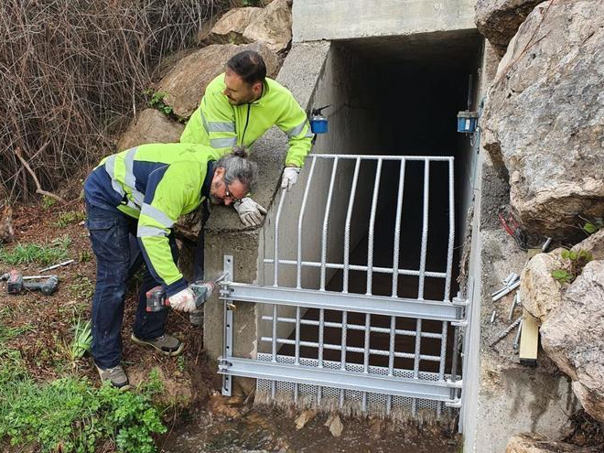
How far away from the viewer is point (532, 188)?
2.28 metres

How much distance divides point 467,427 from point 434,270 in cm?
381

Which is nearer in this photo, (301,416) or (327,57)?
(301,416)

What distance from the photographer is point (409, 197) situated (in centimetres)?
986

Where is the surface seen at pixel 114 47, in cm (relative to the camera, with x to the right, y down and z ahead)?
(-201, -192, 565)

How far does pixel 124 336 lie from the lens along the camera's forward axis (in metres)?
3.83

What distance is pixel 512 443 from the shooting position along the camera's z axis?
221cm

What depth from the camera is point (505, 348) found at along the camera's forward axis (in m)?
2.36

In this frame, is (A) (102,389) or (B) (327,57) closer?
(A) (102,389)

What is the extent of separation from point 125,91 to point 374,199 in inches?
147

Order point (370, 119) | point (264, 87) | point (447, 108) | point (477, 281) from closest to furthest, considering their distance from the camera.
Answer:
point (477, 281), point (264, 87), point (370, 119), point (447, 108)

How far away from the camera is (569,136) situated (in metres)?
2.23

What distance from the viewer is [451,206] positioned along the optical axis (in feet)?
10.8

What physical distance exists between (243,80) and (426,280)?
3.97 meters

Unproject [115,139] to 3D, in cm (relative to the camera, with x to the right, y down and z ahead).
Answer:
(-204, -95, 578)

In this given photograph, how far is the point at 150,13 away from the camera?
5.87 metres

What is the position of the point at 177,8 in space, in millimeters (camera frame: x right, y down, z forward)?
(-1391, -2441, 5956)

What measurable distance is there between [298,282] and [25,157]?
12.4 ft

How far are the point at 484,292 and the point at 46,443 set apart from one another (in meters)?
2.42

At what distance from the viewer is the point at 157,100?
545 cm

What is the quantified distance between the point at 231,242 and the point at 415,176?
24.4 feet

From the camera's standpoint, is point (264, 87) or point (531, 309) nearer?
point (531, 309)

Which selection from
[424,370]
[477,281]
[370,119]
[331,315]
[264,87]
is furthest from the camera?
[370,119]
